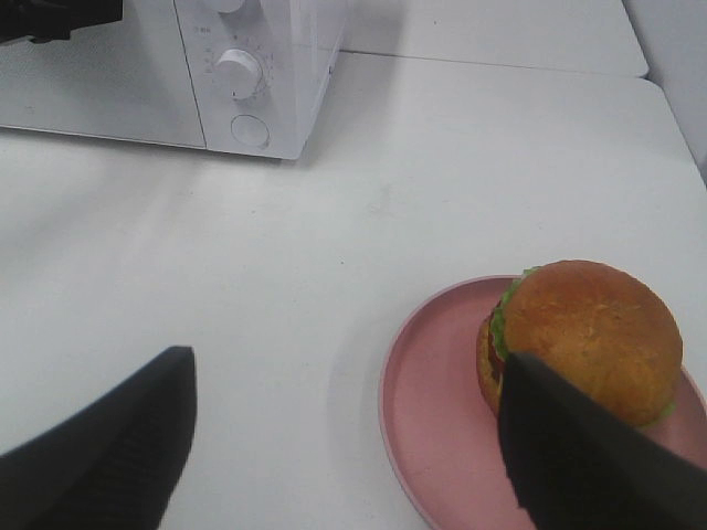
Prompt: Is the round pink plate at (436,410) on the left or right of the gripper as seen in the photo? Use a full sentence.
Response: From the hand's current position, the round pink plate at (436,410) is to the right.

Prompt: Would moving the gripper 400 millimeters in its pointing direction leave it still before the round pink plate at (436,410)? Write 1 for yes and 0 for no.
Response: 0

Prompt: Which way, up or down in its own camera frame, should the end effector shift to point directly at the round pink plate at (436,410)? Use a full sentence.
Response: In the gripper's camera frame, the direction toward the round pink plate at (436,410) is down.

